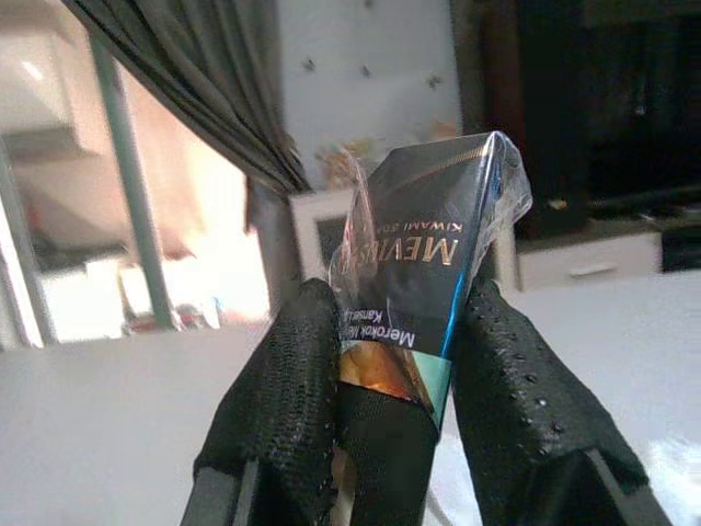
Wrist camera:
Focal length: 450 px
Seen from the camera, the point at 191,114 lies at a depth of 1.324 m.
Seen from the camera, the point at 271,361 lies at a depth of 0.070 m.
Seen from the camera, the point at 420,267 lies at a depth of 0.086 m.
Seen from the camera, the point at 363,464 lies at a depth of 0.078 m.
Seen from the camera, the point at 491,218 lies at a depth of 0.090 m.
Seen from the camera, the point at 394,393 lies at a depth of 0.080 m.
From the viewpoint of this photo, the point at 532,398 is 0.063 m away.
A string stretched from the point at 363,464 to the point at 191,114 would measure 1.421 m.
